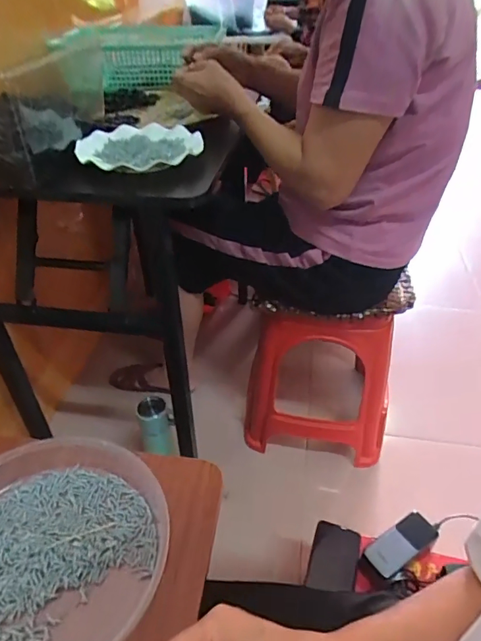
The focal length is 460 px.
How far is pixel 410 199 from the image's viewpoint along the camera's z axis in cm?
73.7

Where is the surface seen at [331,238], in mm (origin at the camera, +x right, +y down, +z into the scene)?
(154, -139, 772)

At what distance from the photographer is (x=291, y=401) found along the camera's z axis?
130.1cm

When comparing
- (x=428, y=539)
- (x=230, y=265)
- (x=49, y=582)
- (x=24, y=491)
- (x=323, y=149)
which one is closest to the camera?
(x=49, y=582)

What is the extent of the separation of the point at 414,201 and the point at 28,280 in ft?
2.17

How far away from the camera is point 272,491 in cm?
119.7

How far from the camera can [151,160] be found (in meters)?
0.63

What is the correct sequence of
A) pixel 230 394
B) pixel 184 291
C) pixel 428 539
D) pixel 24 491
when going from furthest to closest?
pixel 230 394, pixel 184 291, pixel 428 539, pixel 24 491

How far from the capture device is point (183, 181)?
2.197 ft

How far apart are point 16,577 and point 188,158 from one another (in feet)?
1.76

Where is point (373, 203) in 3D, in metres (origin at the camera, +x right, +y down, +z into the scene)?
(0.214, -0.189, 0.734)

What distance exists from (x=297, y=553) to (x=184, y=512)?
612 millimetres

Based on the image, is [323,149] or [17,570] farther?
[323,149]

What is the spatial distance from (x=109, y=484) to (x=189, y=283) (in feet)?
1.89

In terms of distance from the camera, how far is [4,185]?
618mm

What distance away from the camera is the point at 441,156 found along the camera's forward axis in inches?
27.69

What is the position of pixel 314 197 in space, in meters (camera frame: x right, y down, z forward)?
(0.114, -0.190, 0.702)

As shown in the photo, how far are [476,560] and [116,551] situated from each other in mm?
314

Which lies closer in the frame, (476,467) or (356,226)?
(356,226)

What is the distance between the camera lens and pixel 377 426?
1096 mm

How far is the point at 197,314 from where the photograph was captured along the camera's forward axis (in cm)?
110.4

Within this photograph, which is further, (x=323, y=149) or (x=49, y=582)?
(x=323, y=149)

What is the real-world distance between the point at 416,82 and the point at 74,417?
43.02 inches
